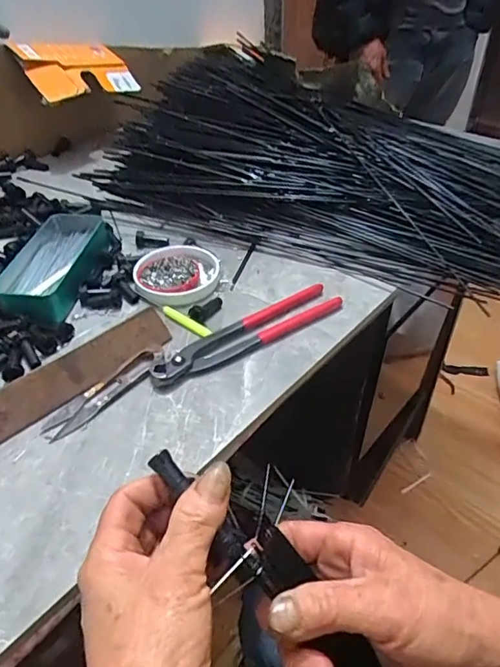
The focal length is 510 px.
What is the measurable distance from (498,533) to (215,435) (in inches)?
40.82

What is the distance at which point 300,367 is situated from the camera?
45.1cm

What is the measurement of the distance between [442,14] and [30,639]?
5.563 ft

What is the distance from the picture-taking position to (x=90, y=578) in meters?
0.233

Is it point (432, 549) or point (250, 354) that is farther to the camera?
point (432, 549)

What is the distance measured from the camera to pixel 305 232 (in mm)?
604

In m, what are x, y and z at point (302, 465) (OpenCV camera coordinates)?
(0.108, 0.274, 1.057)

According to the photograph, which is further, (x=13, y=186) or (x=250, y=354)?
(x=13, y=186)

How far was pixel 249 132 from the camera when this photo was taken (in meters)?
0.702

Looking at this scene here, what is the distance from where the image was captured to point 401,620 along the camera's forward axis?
0.236m

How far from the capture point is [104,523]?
25.7 cm

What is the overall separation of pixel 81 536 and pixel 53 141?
0.709 meters

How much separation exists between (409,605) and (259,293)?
34.3 cm

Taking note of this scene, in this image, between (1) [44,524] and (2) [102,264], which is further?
(2) [102,264]

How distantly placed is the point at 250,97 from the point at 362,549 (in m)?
0.655

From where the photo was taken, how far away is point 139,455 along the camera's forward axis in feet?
1.260

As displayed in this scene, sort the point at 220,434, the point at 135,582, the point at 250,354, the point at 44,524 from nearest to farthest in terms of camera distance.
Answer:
the point at 135,582 → the point at 44,524 → the point at 220,434 → the point at 250,354

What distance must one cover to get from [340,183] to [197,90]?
293 mm

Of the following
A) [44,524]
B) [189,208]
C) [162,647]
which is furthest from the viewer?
[189,208]

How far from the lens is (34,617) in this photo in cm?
29.8

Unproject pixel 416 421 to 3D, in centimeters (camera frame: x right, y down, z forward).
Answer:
(42.2, 22.1, 128.3)

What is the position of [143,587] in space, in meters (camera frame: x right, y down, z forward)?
(-0.046, 0.109, 0.218)

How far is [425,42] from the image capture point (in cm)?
134.3
